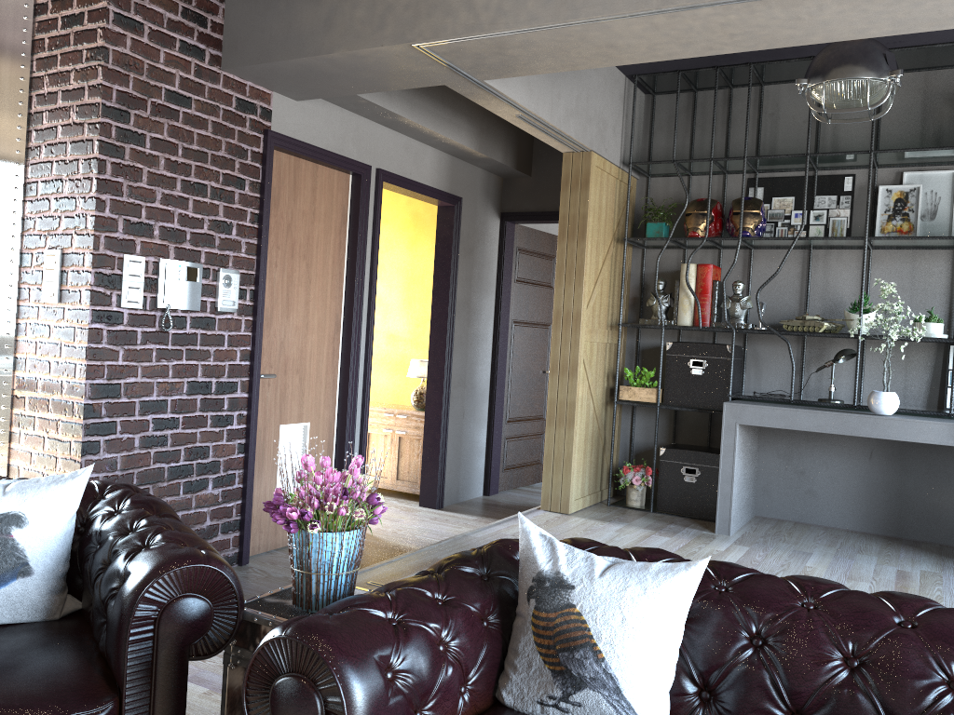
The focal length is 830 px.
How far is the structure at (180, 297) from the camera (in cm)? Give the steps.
Endpoints: (171, 259), (167, 331)
Physical size ≈ 37.7 cm
Size in pixels = √((171 − 167)² + (331 − 259)²) = 72 px
Depth = focal length × physical size / size in pixels = 830 × 37.7 / 72 = 434.6 cm
